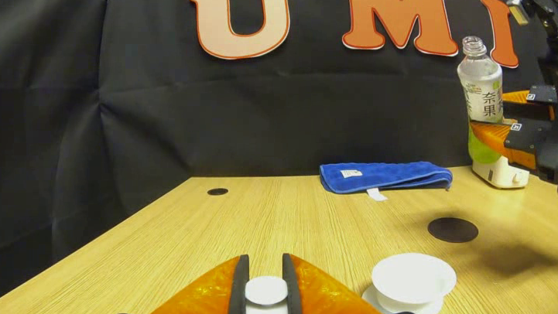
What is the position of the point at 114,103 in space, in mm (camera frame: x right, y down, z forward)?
(-491, -184, 612)

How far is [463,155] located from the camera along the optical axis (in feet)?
2.15

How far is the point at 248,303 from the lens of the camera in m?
0.10

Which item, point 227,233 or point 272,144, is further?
point 272,144

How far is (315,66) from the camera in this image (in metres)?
0.62

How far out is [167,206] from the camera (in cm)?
53.4

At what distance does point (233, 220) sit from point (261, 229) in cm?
7.0

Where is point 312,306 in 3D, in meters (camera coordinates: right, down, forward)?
(0.016, 0.073, 0.088)

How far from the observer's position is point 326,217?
1.573ft

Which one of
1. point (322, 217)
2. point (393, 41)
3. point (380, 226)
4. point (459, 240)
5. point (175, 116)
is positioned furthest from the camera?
point (175, 116)

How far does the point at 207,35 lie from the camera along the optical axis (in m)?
0.61

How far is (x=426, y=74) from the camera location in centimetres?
57.7

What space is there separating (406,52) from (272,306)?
2.355 ft

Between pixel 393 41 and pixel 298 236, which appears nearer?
pixel 298 236

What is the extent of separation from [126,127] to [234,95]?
1.159 feet

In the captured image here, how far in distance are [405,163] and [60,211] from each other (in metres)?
0.98

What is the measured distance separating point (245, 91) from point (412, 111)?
0.48m

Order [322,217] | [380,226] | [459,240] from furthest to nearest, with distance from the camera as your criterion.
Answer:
[322,217] > [380,226] > [459,240]

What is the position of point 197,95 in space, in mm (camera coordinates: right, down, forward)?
(-230, -200, 659)

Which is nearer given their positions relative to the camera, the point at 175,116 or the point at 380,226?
the point at 380,226

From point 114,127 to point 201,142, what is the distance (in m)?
0.29

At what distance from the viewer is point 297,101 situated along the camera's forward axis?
66.6cm

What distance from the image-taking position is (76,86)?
1.563 ft
